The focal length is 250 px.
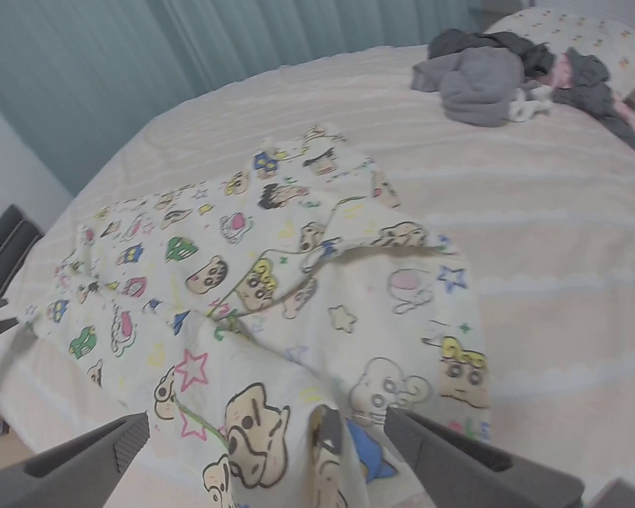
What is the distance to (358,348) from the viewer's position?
0.546 ft

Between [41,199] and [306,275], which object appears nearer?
[306,275]

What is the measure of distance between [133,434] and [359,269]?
183 millimetres

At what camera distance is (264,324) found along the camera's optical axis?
0.19m

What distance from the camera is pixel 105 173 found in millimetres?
696

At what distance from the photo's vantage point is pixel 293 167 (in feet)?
1.09

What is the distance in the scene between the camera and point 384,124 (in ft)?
1.29

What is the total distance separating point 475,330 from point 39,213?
259.4 cm

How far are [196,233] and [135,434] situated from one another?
0.27m

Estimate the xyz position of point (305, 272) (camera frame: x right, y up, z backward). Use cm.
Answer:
(-1.0, -1.5, -20.8)

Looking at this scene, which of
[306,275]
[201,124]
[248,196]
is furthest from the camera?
[201,124]

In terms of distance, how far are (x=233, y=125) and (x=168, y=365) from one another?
1.910 ft

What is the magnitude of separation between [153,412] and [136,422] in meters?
0.12

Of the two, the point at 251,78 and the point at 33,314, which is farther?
the point at 251,78

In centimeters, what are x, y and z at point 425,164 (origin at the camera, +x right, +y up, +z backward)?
(13.3, 10.9, -30.2)

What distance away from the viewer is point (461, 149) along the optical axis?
12.20 inches

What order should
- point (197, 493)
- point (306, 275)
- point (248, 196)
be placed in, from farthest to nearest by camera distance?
point (248, 196) → point (306, 275) → point (197, 493)

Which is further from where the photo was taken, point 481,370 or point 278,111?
point 278,111

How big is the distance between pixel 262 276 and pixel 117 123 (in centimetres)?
191.4

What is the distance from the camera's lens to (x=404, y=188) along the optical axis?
27.9 cm

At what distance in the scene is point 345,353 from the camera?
0.539 ft

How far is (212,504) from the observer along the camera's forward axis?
102mm

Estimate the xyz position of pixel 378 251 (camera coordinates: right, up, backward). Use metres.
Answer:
(0.050, 0.003, -0.212)
